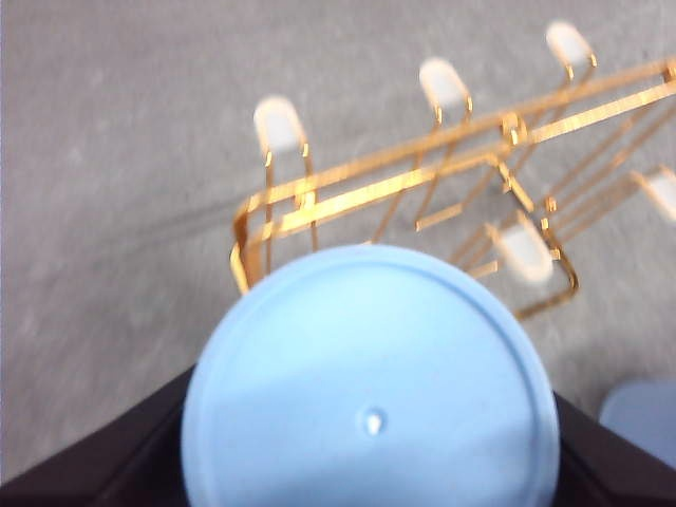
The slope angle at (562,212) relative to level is 0 degrees.
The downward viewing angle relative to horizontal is 67 degrees.
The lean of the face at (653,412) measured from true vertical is 14 degrees.
